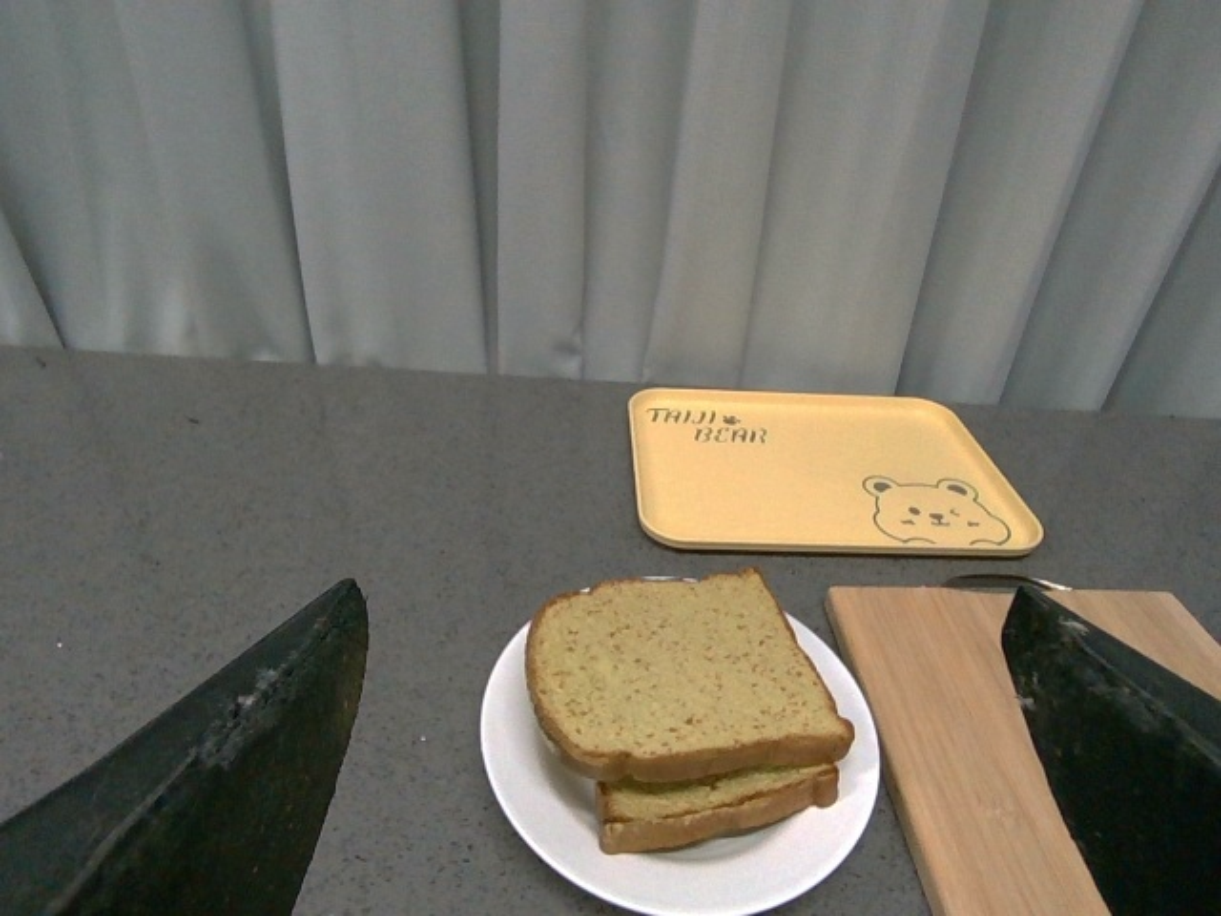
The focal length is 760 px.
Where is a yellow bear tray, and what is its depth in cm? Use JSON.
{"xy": [739, 468], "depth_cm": 64.1}
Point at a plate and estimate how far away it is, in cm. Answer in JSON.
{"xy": [735, 876], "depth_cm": 32.2}
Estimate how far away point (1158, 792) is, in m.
0.07
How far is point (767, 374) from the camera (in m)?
0.76
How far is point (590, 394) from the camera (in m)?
0.74
